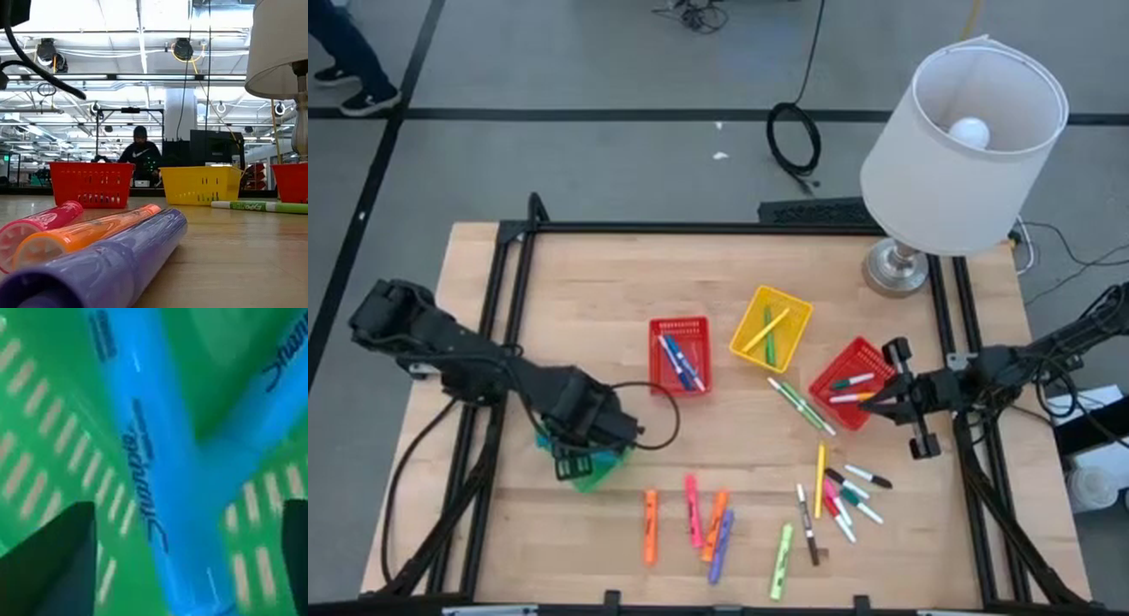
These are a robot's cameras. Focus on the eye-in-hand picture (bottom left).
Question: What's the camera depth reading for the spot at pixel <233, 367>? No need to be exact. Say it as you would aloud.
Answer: one hundred forty-nine millimetres

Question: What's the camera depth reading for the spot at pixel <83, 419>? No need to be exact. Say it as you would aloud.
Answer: one hundred fifty-two millimetres

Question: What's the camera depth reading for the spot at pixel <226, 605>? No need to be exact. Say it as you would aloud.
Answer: one hundred twenty-eight millimetres

